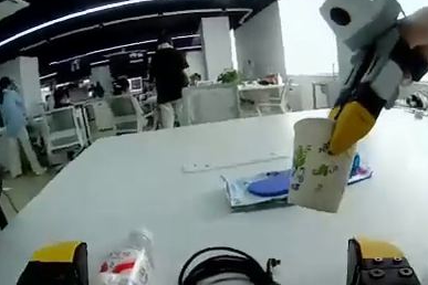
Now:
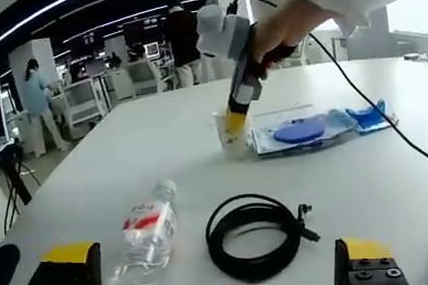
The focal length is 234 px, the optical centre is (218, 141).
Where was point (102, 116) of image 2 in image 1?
[81, 146]
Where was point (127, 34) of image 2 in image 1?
[113, 66]
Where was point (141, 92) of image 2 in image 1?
[121, 125]
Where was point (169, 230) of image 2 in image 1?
[144, 276]
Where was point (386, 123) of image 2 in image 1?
[359, 175]
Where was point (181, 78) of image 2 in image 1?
[163, 116]
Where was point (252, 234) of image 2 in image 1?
[223, 284]
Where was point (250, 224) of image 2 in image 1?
[221, 275]
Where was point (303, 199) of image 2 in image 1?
[272, 253]
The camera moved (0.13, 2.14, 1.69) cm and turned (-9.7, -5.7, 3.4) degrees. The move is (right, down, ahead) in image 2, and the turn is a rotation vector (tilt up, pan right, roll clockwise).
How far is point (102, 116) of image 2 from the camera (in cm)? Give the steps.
Same point in image 1: (81, 146)
Lens distortion: too large to triangulate
Depth by eye ≈ 276.4 cm
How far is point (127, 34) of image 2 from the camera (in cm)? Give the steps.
Same point in image 1: (113, 66)
Lens distortion: too large to triangulate
Depth by eye ≈ 309.5 cm
